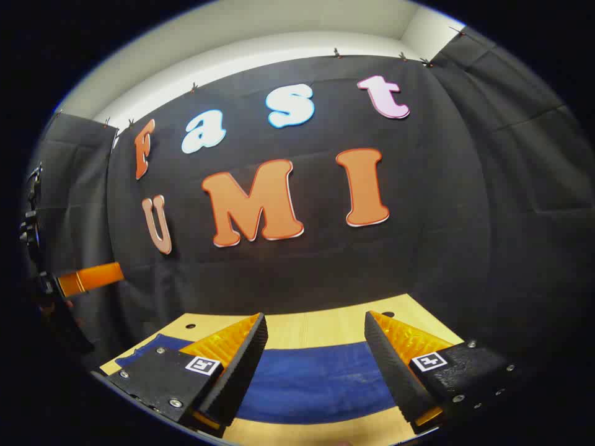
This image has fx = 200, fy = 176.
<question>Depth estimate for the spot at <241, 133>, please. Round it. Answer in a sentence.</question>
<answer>Relative to the camera, the spot at <241, 133> sits at a depth of 69 centimetres.</answer>
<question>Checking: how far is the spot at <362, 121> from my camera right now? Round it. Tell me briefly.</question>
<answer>The spot at <362, 121> is at a depth of 63 centimetres.</answer>
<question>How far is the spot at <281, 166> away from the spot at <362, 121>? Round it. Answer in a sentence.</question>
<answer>Measured in 3D, the distance from the spot at <281, 166> to the spot at <362, 121> is 37 centimetres.</answer>
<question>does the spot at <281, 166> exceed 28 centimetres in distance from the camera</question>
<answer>Yes.</answer>
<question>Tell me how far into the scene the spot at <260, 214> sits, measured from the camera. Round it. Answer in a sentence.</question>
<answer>Seen from the camera, the spot at <260, 214> lies at a depth of 67 centimetres.</answer>
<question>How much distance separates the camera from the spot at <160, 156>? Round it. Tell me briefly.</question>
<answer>The spot at <160, 156> sits 73 centimetres from the camera.</answer>
